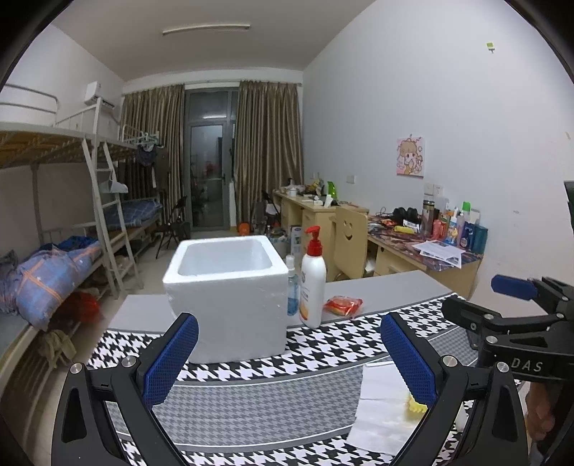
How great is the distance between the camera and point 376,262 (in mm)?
1109

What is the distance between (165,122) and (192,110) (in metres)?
0.536

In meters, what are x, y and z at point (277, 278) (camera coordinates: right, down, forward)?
(-0.016, 0.039, 0.295)

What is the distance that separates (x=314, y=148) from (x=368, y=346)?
3.322 metres

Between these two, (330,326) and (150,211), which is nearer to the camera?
(330,326)

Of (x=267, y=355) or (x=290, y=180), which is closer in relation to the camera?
(x=267, y=355)

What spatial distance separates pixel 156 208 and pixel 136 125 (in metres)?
1.640

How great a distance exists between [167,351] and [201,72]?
4.388 meters

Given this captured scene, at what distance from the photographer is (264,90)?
123.05 inches

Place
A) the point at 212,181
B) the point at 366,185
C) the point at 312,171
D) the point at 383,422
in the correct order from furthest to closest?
the point at 212,181
the point at 312,171
the point at 366,185
the point at 383,422

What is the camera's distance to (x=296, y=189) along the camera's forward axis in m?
2.854

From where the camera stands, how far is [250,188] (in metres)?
3.623

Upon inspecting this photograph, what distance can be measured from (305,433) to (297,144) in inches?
156.85

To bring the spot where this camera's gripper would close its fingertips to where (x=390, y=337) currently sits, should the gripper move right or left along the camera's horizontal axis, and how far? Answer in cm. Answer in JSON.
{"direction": "right", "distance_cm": 5.1}

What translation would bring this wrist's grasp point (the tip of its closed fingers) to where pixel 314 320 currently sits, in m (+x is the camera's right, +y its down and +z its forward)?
(0.051, 0.103, 0.283)

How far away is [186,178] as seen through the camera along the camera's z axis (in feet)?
11.285

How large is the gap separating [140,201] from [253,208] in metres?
1.968

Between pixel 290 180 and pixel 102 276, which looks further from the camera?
pixel 290 180

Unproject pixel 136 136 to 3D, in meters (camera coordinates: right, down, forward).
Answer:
(-2.634, -1.958, 2.766)

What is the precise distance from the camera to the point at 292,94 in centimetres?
327.6

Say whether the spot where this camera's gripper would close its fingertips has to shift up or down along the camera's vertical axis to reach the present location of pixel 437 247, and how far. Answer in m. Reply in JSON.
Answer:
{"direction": "up", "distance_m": 0.046}

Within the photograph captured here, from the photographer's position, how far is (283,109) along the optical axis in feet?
10.969

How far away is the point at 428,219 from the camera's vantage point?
113.2 centimetres

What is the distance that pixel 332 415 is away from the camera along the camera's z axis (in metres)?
0.232

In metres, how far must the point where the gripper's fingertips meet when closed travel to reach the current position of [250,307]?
0.181

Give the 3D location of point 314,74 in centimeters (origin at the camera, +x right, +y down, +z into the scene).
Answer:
(41.5, -287.2, 276.3)

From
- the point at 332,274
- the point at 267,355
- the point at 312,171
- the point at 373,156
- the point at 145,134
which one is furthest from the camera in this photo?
the point at 312,171
